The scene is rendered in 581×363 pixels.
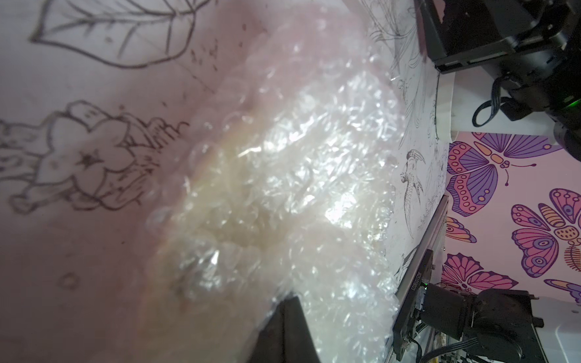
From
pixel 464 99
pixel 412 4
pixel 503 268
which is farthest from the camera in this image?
pixel 503 268

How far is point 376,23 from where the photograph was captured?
0.157m

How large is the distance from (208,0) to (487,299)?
46.9cm

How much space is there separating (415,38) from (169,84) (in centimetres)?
24.6

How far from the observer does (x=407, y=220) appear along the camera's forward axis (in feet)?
0.983

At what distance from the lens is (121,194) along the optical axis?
0.203 feet

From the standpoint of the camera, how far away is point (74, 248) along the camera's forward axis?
56 mm

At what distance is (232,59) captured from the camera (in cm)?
7.8

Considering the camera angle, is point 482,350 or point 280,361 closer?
point 280,361

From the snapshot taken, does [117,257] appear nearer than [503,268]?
Yes

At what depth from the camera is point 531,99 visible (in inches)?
9.17

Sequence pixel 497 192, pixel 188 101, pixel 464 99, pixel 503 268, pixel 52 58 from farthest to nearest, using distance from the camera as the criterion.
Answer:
pixel 503 268
pixel 497 192
pixel 464 99
pixel 188 101
pixel 52 58

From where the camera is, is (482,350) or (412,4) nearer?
(412,4)

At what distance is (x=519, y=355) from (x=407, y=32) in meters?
0.387

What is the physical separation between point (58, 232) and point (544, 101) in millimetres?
374

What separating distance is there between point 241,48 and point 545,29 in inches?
9.61

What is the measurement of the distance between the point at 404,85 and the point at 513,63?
9.6 cm

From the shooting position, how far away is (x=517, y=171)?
18.23 inches

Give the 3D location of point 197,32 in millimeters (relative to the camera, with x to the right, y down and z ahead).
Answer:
(-30, -45, 70)

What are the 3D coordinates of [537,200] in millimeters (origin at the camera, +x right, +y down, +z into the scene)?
(505, 36, 462)

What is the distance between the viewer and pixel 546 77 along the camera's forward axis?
0.691 ft

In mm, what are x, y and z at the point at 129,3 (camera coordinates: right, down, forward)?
(-43, -44, 56)

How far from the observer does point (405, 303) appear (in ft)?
1.096
